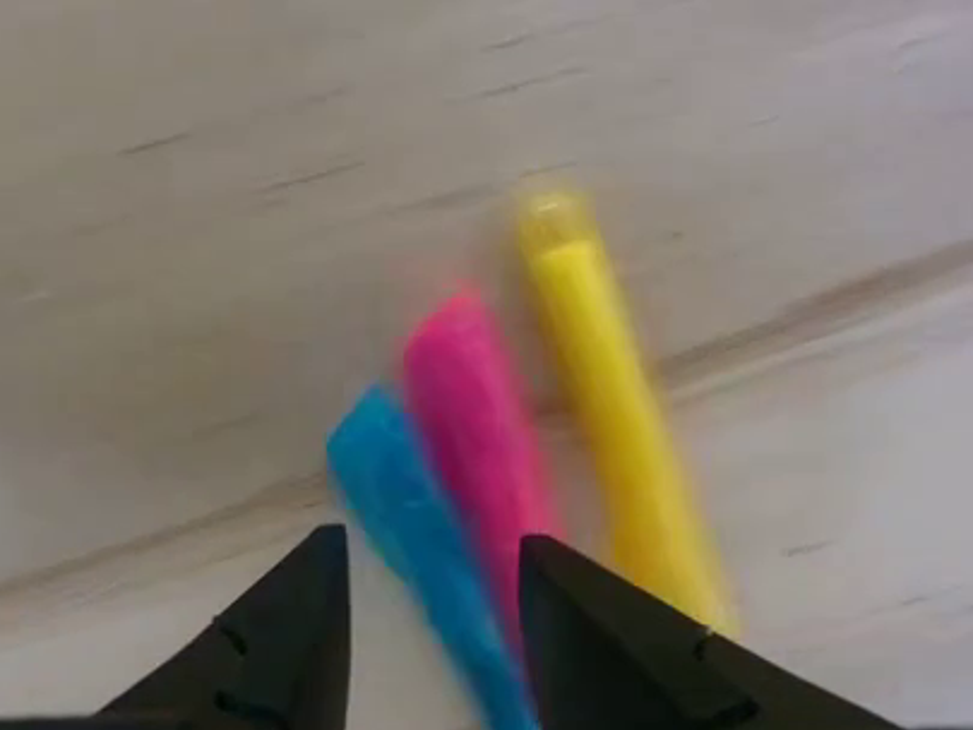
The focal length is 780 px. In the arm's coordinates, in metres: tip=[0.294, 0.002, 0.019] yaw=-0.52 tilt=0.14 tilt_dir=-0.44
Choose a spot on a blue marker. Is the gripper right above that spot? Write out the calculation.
Blue marker: pixel (378, 462)
Where the gripper would land: (425, 524)
Offset right in the image ≈ -0.007 m
Offset up in the image ≈ 0.011 m
Image right, in the arm's axes = (cos(yaw), sin(yaw)) = (cos(-0.52), sin(-0.52)) = (0.868, -0.497)
Image up, in the arm's axes = (-sin(yaw), cos(yaw)) = (0.497, 0.868)
Move = offset right · image right + offset up · image up = -0.007 · (0.868, -0.497) + 0.011 · (0.497, 0.868) = (-0.001, 0.013) m
New position = tip + move = (0.294, 0.002) + (-0.001, 0.013) = (0.293, 0.015) m
Length of the move = √((-0.001)² + 0.013²) = 0.013 m
Lined up (within 0.02 m)? 0.013 < 0.02, so yes
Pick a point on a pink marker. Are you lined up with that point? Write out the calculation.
Pink marker: pixel (457, 375)
Where the gripper would land: (425, 524)
Offset right in the image ≈ 0.004 m
Offset up in the image ≈ 0.024 m
Image right, in the arm's axes = (cos(yaw), sin(yaw)) = (cos(-0.52), sin(-0.52)) = (0.868, -0.497)
Image up, in the arm's axes = (-sin(yaw), cos(yaw)) = (0.497, 0.868)
Move = offset right · image right + offset up · image up = 0.004 · (0.868, -0.497) + 0.024 · (0.497, 0.868) = (0.015, 0.019) m
New position = tip + move = (0.294, 0.002) + (0.015, 0.019) = (0.309, 0.021) m
Length of the move = √(0.015² + 0.019²) = 0.024 m
Lined up (within 0.02 m)? 0.024 ≥ 0.02, so no
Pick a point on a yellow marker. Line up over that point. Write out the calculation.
Yellow marker: pixel (661, 546)
Where the gripper would land: (425, 524)
Offset right in the image ≈ 0.037 m
Offset up in the image ≈ -0.004 m
Image right, in the arm's axes = (cos(yaw), sin(yaw)) = (cos(-0.52), sin(-0.52)) = (0.868, -0.497)
Image up, in the arm's axes = (-sin(yaw), cos(yaw)) = (0.497, 0.868)
Move = offset right · image right + offset up · image up = 0.037 · (0.868, -0.497) + (-0.004) · (0.497, 0.868) = (0.030, -0.022) m
New position = tip + move = (0.294, 0.002) + (0.030, -0.022) = (0.324, -0.020) m
Length of the move = √(0.030² + (-0.022)²) = 0.037 m
Lined up before moving (within 0.02 m)? 0.037 ≥ 0.02, so no
